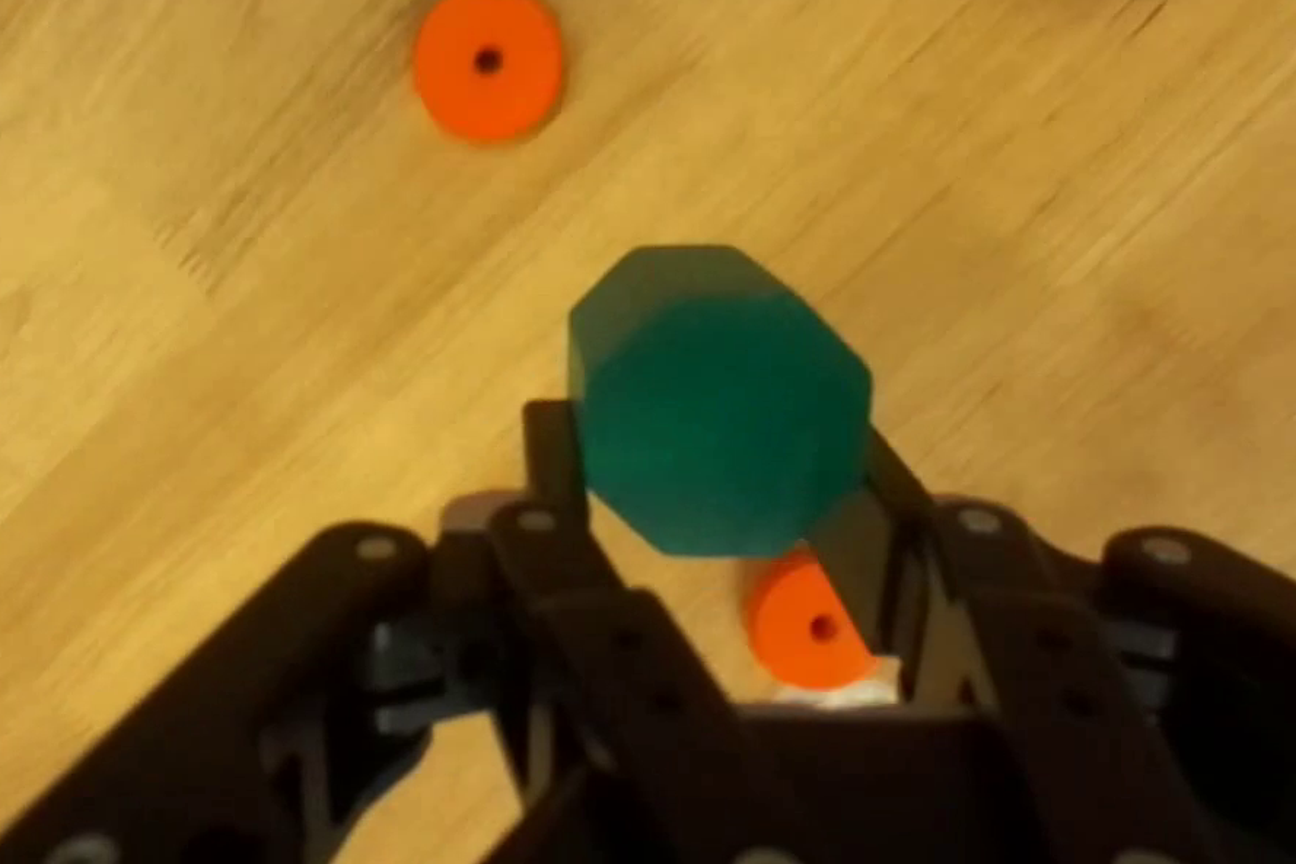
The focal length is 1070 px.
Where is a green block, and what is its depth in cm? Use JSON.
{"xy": [720, 388], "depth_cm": 14.4}
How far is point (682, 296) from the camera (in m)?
0.153
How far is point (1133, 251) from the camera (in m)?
0.273
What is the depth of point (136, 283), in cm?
28.1
